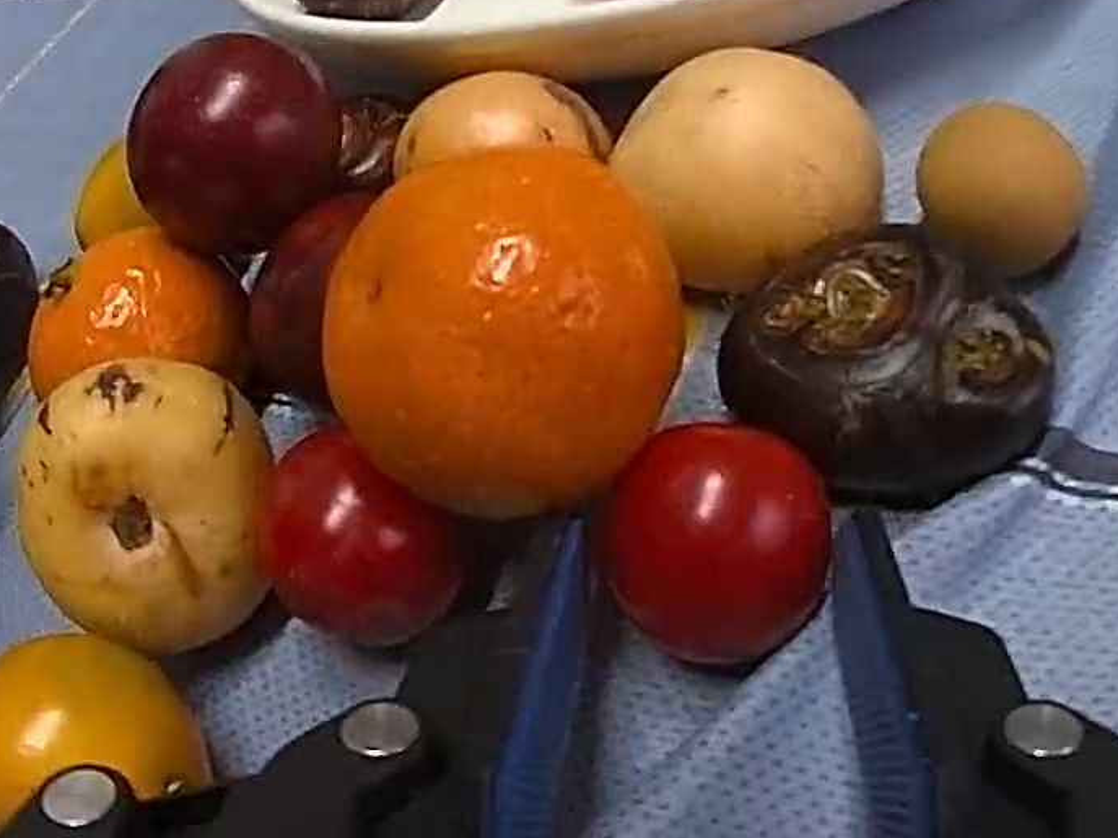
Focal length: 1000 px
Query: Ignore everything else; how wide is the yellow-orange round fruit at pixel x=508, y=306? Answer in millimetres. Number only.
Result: 45
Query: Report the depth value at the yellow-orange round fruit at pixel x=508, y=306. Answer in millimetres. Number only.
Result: 108
